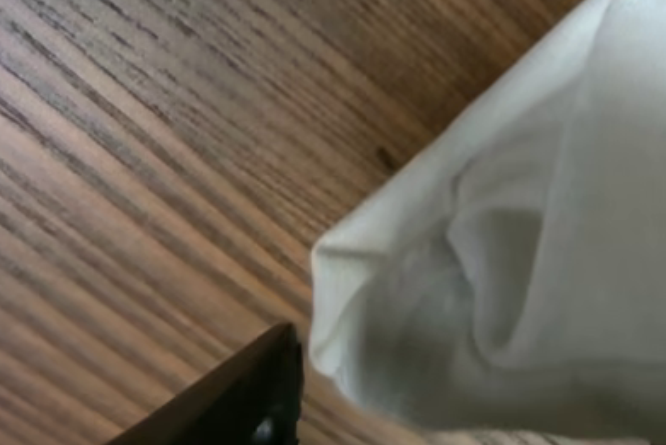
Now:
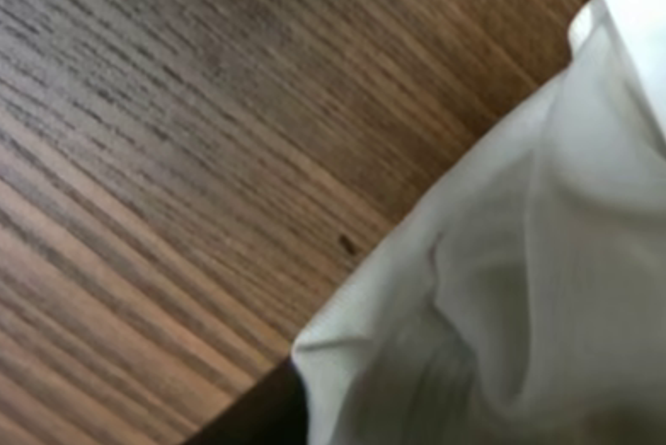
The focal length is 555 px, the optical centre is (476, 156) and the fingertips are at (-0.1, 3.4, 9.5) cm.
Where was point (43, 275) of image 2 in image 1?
[64, 183]
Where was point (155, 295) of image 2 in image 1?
[182, 208]
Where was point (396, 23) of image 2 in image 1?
out of view
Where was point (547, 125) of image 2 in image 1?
[601, 30]
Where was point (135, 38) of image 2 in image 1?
out of view
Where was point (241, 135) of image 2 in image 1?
[272, 32]
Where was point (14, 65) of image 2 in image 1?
out of view
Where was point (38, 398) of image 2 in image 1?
[63, 313]
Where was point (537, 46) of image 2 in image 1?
out of view
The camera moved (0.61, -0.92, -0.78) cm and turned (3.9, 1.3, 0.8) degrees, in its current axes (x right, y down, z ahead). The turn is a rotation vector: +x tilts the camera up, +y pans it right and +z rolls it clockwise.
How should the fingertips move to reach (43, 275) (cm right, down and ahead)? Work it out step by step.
Same point in image 1: (64, 183)
Lens distortion: small
Without the rotation = (64, 183) rotated by (-3.9, -1.3, -0.8) degrees = (42, 228)
Disparity in y = 228 - 275 = -47 px
Pixels from centre = 228 - 156 = 72 px
Depth = (focal length × move down - pixels from centre × move ahead) / disparity = (555 × (-0.92) - 72 × (-0.78)) / (-47) = (-510.6 - (-56.16)) / (-47) = -454.44 / (-47) = 9.7 cm
Right of the camera ≈ -7.7 cm
Down from the camera ≈ 2.1 cm
From the fingertips = (right, down, depth) - fingertips = (-7.7, 2.1, 9.7) - (-0.1, 3.4, 9.5) = (-7.6, -1.3, 0.2) cm
Between the fingers? no
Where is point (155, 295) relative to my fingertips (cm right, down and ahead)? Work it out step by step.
Same point in image 1: (182, 208)
Lens distortion: small
Without the rotation = (182, 208) rotated by (-3.9, -1.3, -0.8) degrees = (164, 252)
Disparity in y = 252 - 295 = -43 px
Pixels from centre = 252 - 156 = 96 px
Depth = (focal length × move down - pixels from centre × move ahead) / disparity = (555 × (-0.92) - 96 × (-0.78)) / (-43) = (-510.6 - (-74.88)) / (-43) = -435.72 / (-43) = 10.1 cm
Right of the camera = (x - centre x) × depth / focal length = (155 - 476) × 10.1 / 555 = -5.8 cm
Down from the camera = (y - centre y) × depth / focal length = (295 - 156) × 10.1 / 555 = 2.5 cm
From the fingertips = (right, down, depth) - fingertips = (-5.8, 2.5, 10.1) - (-0.1, 3.4, 9.5) = (-5.7, -0.9, 0.6) cm
Between the fingers? no
